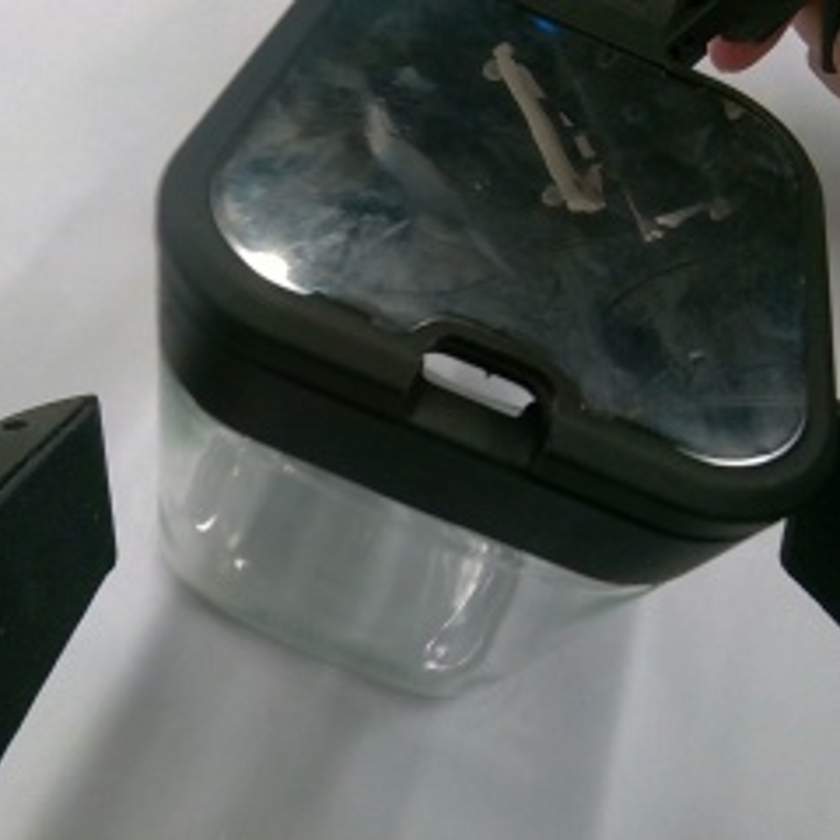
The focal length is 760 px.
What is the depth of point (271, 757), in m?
0.128
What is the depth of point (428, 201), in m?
0.086
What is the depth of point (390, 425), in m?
0.075
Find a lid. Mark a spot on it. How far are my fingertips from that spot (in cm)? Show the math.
Where the fingertips would meet: pixel (439, 433), depth: about 11.2 cm
Lid: pixel (491, 215), depth: about 8.7 cm
Forward = object depth - fingertip depth = 8.7 - 11.2 = -2.5 cm
Right of the fingertips: about 0.4 cm
Down from the fingertips: about -2.6 cm
Distance = sqrt(forward^2 + right^2 + down^2) = sqrt((-2.5)^2 + 0.4^2 + (-2.6)^2) = 3.6 cm
